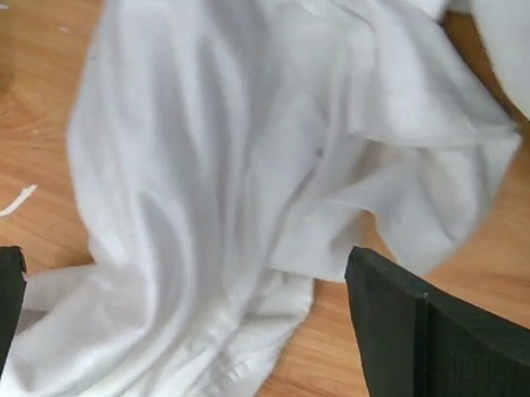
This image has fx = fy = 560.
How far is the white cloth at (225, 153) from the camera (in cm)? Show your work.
Physical size ≈ 18.8 cm
Opposite edges: (74, 113), (477, 222)
Size in the image = √((477 - 74)² + (222 - 113)²) = 417 px
Depth = focal length × physical size / size in the image = 560 × 18.8 / 417 = 25.2 cm
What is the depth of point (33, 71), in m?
0.301
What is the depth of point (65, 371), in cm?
21.8
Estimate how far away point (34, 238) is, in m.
0.318
